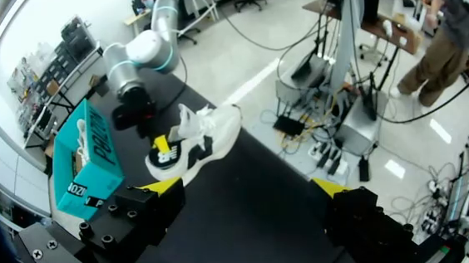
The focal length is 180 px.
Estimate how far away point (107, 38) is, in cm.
205.4
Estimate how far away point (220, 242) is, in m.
0.320
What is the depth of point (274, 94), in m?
1.569
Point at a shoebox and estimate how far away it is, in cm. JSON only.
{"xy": [101, 170], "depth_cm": 36.4}
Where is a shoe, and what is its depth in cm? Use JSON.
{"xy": [205, 137], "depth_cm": 41.8}
